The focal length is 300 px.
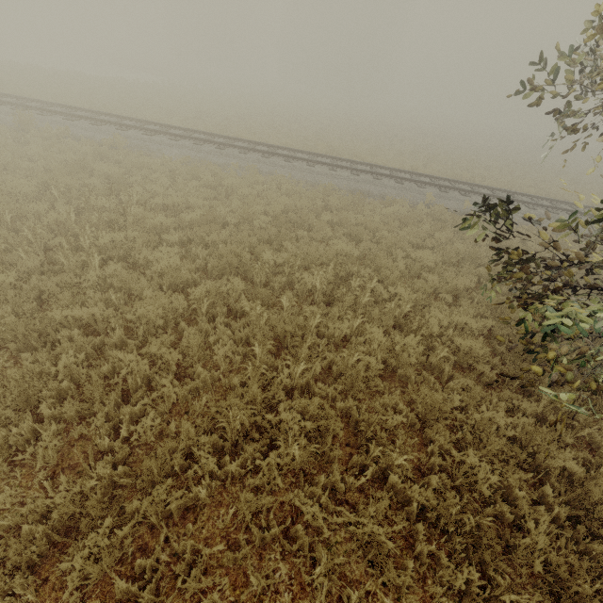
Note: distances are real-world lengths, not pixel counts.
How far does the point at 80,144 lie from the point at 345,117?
29578mm

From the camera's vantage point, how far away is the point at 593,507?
411cm

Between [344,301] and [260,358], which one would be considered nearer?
[260,358]

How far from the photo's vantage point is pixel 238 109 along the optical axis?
25.6 meters

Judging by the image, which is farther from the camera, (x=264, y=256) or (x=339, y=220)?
(x=339, y=220)

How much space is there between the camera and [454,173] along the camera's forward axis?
18.5m

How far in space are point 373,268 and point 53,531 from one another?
7.63m

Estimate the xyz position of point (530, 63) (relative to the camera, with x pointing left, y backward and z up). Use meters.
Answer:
(-3.62, -4.76, 3.76)

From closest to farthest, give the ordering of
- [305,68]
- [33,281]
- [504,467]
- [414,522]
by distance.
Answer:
[414,522], [504,467], [33,281], [305,68]

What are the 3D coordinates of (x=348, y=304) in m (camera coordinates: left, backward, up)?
(-1.01, -6.52, -0.07)

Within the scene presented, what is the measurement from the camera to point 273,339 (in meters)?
6.09

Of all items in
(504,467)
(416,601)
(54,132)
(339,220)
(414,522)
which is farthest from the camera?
(54,132)

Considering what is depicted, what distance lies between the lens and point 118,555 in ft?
10.3

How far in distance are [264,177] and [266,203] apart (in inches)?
119

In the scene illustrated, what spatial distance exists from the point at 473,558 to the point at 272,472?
8.41ft

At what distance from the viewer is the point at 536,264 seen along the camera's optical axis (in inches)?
174

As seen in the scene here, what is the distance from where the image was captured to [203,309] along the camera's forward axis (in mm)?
5664

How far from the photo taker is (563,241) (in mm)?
12141

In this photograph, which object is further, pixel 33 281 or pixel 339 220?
pixel 339 220

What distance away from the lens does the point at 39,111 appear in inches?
568

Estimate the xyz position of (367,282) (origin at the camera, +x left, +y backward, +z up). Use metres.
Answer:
(-1.60, -7.28, 0.47)

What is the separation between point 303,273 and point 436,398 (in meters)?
3.81
